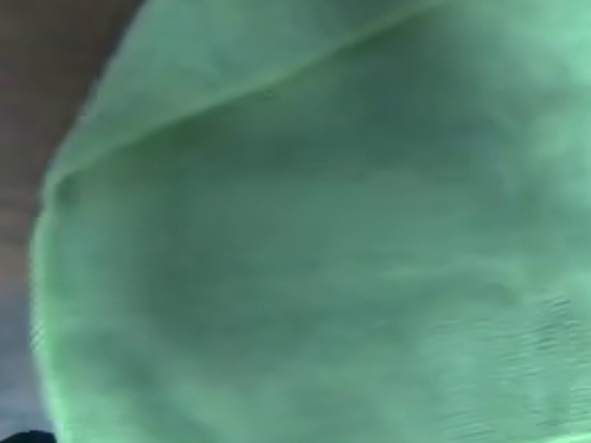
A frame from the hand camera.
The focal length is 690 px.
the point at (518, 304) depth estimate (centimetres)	22.2
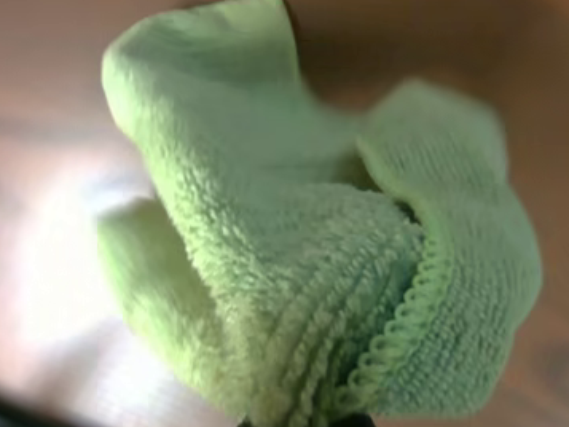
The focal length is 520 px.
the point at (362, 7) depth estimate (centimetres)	31.0
